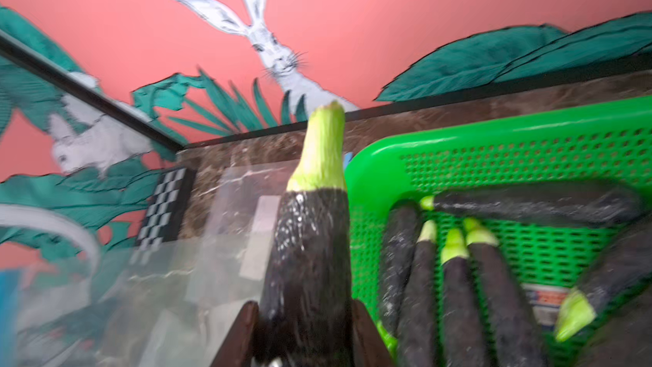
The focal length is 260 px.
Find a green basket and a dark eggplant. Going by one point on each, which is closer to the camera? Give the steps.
Green basket: at (546, 139), depth ≈ 21.9 cm
Dark eggplant: at (416, 326), depth ≈ 25.4 cm
Compare the depths: 21.9 < 25.4
Closer to the camera: green basket
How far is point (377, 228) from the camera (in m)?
0.320
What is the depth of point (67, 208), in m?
0.624
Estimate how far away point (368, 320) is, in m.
0.081
